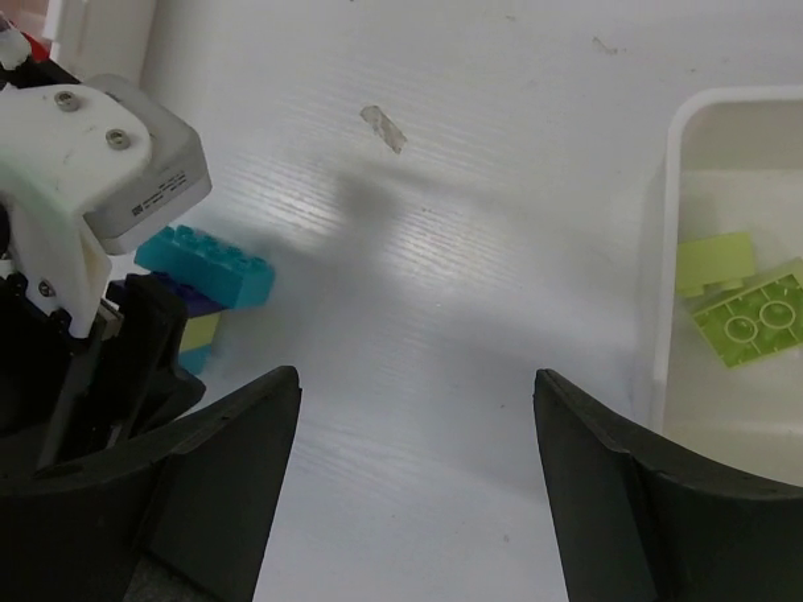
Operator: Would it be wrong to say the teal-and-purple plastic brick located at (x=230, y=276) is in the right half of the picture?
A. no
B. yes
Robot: B
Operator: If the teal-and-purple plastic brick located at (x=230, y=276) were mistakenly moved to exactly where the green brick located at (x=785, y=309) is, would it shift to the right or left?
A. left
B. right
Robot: B
